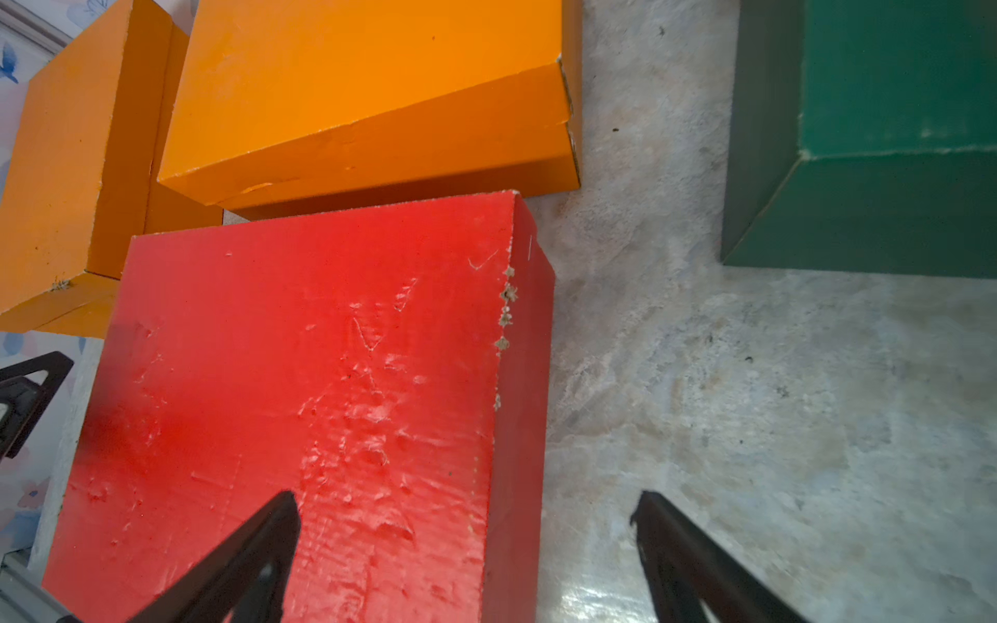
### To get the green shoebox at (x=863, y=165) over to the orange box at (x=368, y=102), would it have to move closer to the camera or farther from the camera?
Farther

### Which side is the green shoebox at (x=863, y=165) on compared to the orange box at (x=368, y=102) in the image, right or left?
Right

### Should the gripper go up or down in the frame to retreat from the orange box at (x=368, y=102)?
Down

